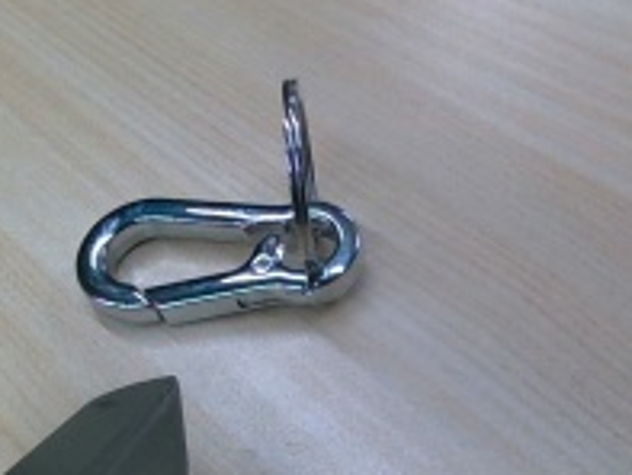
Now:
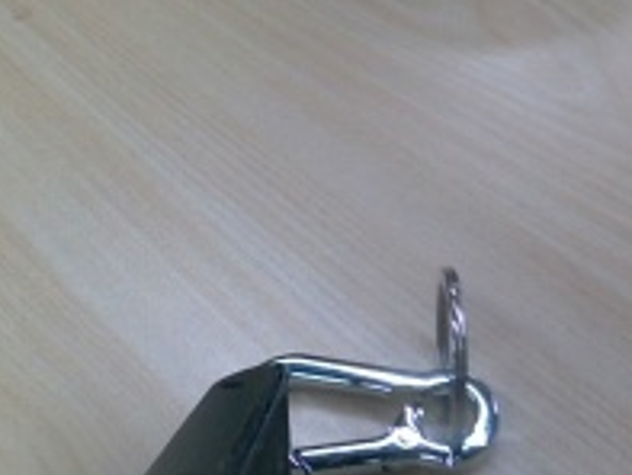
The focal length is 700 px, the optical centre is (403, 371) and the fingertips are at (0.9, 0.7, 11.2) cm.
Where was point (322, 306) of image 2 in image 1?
[189, 160]
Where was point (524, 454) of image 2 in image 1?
[394, 287]
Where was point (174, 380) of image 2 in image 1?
[27, 237]
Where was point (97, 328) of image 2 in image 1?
out of view
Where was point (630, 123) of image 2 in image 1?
out of view
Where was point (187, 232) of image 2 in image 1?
[49, 99]
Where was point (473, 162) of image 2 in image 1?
[353, 16]
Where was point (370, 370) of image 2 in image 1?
[227, 209]
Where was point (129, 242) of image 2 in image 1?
out of view
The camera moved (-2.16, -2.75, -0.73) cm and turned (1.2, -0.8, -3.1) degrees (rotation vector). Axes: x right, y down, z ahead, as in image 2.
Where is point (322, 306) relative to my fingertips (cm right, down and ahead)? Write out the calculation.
Match in image 1: (189, 160)
Lens distortion: small
Corrected for the turn = (189, 160) rotated by (-1.2, 0.8, 3.1) degrees = (212, 166)
Parallax in y = 166 - 306 = -140 px
Pixels from centre = 166 - 371 = -205 px
Depth = (focal length * move down - pixels from centre * move ahead) / parallax = (700 * (-2.75) - (-205) * (-0.73)) / (-140) = (-1925 - 149.65) / (-140) = -2074.65 / (-140) = 14.8 cm
Right of the camera = (x - centre x) * depth / focal length = (322 - 403) * 14.8 / 700 = -1.7 cm
Down from the camera = (y - centre y) * depth / focal length = (306 - 371) * 14.8 / 700 = -1.4 cm
From the fingertips = (right, down, depth) - fingertips = (-1.7, -1.4, 14.8) - (0.9, 0.7, 11.2) = (-2.6, -2.1, 3.6) cm
If I closed now, would that point be between the fingertips? no
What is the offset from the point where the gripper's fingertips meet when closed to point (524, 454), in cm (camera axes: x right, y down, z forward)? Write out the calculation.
Match in image 1: (394, 287)
Lens distortion: small
Corrected for the turn = (394, 287) rotated by (-1.2, 0.8, 3.1) degrees = (408, 302)
Parallax in y = 302 - 454 = -152 px
Pixels from centre = 302 - 371 = -69 px
Depth = (focal length * move down - pixels from centre * move ahead) / parallax = (700 * (-2.75) - (-69) * (-0.73)) / (-152) = (-1925 - 50.37) / (-152) = -1975.37 / (-152) = 13.0 cm
Right of the camera = (x - centre x) * depth / focal length = (524 - 403) * 13.0 / 700 = 2.2 cm
Down from the camera = (y - centre y) * depth / focal length = (454 - 371) * 13.0 / 700 = 1.5 cm
From the fingertips = (right, down, depth) - fingertips = (2.2, 1.5, 13.0) - (0.9, 0.7, 11.2) = (1.3, 0.8, 1.8) cm
If I closed now, would that point be between the fingertips? maybe
